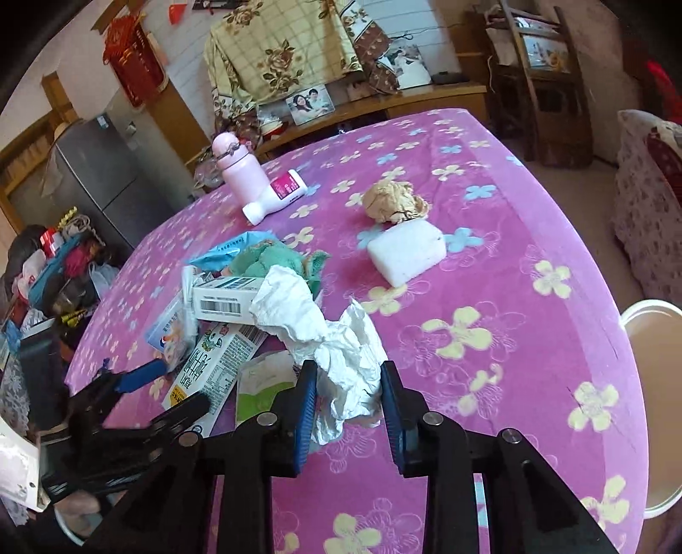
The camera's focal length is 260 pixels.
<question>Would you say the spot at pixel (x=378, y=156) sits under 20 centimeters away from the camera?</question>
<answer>no</answer>
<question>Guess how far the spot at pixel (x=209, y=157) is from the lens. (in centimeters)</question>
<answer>Roughly 133.8 centimeters.</answer>
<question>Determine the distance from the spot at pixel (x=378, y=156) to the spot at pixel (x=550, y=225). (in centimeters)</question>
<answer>The distance is about 32.8 centimeters.</answer>
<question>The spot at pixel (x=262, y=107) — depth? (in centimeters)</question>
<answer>Close to 123.6 centimeters.</answer>
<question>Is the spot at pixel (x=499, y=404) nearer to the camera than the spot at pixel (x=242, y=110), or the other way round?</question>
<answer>That would be the spot at pixel (x=499, y=404).</answer>
